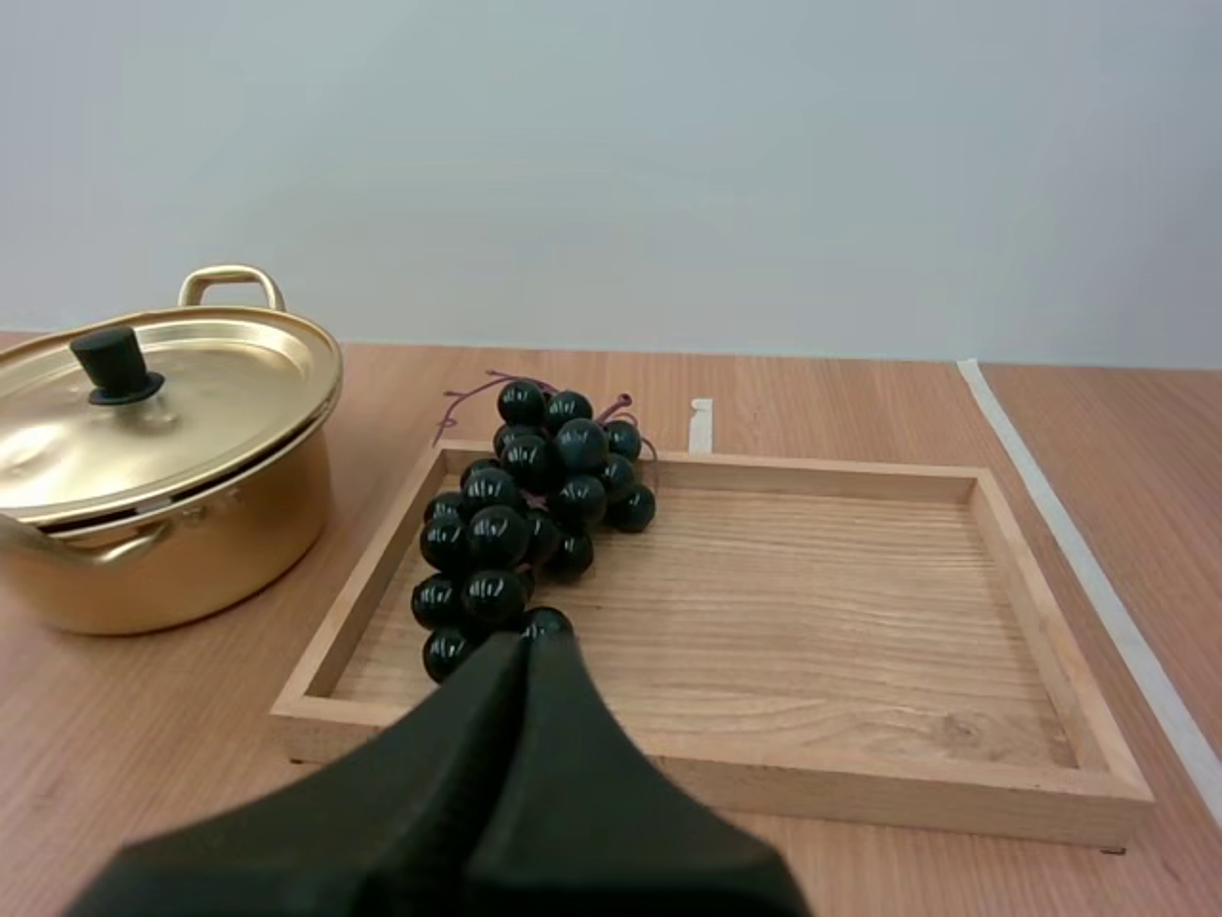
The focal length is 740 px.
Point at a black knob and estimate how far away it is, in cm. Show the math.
Location: (107, 352)
Edges: (105, 329), (131, 401)
Span in pixels = sqrt((131 - 105)^2 + (401 - 329)^2) = 77 px
True span: about 2.9 cm
Depth = focal length * true span / span in pixels = 740 * 2.9 / 77 = 27.9 cm
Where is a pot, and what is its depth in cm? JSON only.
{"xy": [167, 478], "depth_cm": 25.3}
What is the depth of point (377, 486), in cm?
37.1
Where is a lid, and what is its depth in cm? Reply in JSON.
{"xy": [125, 411], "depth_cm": 28.4}
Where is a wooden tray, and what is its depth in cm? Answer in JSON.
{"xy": [825, 639], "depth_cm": 27.3}
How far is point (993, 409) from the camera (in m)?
0.41
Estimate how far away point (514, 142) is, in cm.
41.6
